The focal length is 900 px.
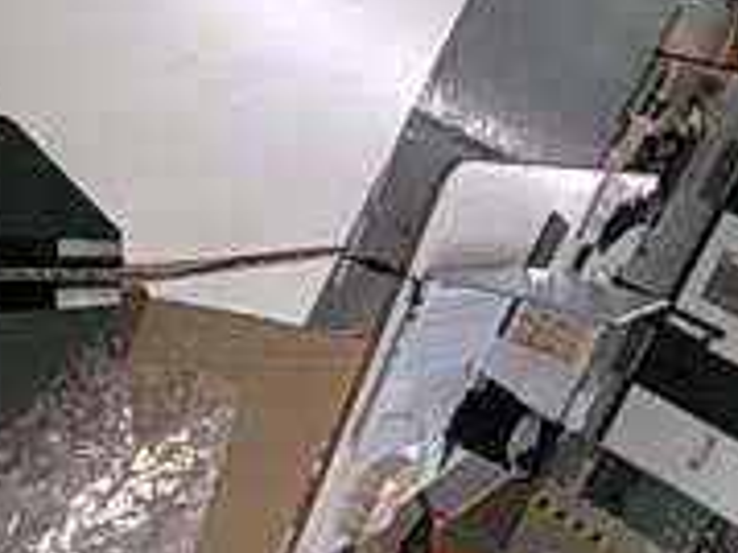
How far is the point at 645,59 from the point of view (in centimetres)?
411.0

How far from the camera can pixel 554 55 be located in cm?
320.6

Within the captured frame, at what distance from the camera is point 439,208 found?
1.006 meters

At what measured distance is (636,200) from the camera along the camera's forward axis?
5.784ft

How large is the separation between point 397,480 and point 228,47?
935 mm

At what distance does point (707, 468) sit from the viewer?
932.0 cm

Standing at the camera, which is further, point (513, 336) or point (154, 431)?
point (513, 336)

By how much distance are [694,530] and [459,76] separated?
814.8 centimetres

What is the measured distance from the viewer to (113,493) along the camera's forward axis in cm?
27.9

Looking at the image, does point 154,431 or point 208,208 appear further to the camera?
point 208,208

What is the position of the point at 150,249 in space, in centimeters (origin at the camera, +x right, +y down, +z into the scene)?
(-9.8, -1.2, 42.5)

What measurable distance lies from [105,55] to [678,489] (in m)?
10.072

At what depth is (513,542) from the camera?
25.624 feet

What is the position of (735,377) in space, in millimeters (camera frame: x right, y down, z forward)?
(3983, 1099, 9271)

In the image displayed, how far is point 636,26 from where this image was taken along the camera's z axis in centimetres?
380.2

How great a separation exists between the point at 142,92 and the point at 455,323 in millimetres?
873

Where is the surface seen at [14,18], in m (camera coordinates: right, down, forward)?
(-0.115, -0.085, 0.307)

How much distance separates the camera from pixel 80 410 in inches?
10.53

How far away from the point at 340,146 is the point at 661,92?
4.373 m

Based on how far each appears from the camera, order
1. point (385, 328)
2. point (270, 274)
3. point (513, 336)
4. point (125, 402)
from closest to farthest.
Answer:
point (125, 402) < point (270, 274) < point (385, 328) < point (513, 336)

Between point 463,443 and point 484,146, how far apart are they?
5.567 ft

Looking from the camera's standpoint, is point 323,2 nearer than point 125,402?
No

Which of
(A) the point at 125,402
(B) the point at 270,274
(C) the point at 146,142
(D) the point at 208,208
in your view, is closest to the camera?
(A) the point at 125,402
